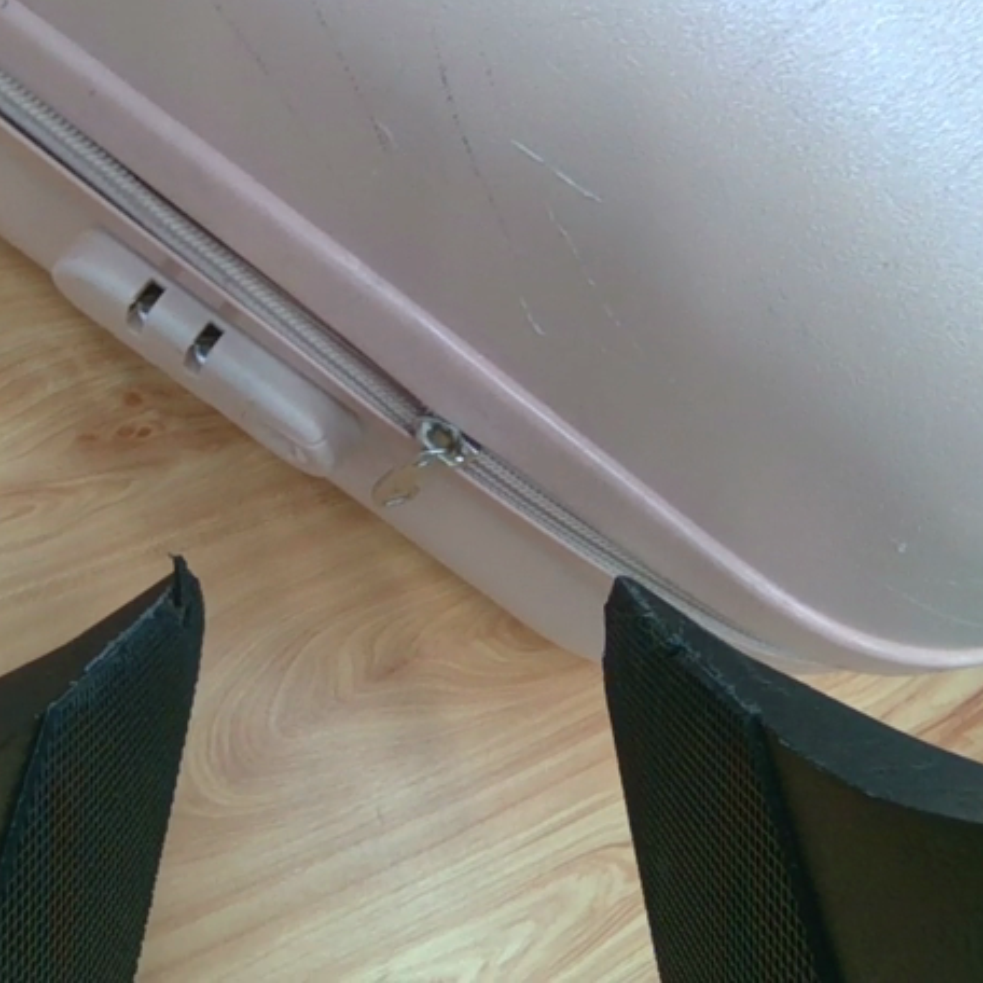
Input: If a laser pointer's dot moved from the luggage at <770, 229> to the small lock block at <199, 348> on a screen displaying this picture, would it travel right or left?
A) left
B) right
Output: A) left
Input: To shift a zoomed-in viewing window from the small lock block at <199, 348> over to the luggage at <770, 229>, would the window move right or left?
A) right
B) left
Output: A) right
